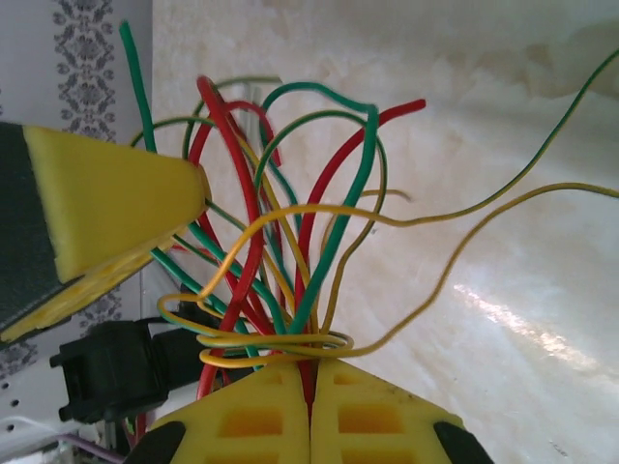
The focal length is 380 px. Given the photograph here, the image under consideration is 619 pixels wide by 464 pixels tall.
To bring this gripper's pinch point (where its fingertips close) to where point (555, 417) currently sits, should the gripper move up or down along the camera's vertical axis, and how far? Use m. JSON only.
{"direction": "down", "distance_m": 0.043}

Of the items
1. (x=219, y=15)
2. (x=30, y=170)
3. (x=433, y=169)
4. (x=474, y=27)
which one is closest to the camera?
(x=30, y=170)

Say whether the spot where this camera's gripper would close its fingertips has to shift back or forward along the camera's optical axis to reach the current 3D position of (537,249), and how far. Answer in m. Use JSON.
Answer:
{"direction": "forward", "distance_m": 0.067}

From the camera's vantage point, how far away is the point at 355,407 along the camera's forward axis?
71 millimetres

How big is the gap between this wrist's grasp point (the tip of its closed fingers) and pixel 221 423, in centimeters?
3.2

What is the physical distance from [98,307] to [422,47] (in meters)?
0.671

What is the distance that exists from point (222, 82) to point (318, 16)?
0.133 m

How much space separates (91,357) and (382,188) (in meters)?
0.302

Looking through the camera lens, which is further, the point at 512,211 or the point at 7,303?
the point at 512,211

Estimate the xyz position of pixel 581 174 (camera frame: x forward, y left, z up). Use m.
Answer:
(0.144, -0.104, 0.024)

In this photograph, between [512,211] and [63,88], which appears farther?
[63,88]

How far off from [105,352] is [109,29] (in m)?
0.438

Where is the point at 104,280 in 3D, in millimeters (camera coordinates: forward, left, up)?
(105, 57, -12)

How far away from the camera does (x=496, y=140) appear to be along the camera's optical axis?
0.168 metres

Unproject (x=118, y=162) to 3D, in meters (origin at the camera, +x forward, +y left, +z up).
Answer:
(0.090, 0.046, 0.017)

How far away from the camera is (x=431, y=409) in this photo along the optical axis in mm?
67

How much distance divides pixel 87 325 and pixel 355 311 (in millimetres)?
592

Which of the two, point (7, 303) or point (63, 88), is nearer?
point (7, 303)

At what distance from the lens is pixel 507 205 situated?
0.168m

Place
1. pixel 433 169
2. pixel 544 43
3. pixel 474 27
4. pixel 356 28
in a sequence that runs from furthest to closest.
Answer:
1. pixel 356 28
2. pixel 433 169
3. pixel 474 27
4. pixel 544 43

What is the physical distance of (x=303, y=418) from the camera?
0.216 feet

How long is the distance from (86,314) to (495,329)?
67.4 cm

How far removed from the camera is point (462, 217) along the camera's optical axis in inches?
7.28

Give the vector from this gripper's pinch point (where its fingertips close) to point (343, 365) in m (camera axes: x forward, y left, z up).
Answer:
(-0.008, -0.007, 0.006)

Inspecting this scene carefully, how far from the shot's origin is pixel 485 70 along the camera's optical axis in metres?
0.168

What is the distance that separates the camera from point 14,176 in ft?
0.263

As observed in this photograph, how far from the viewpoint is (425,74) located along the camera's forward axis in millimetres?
192
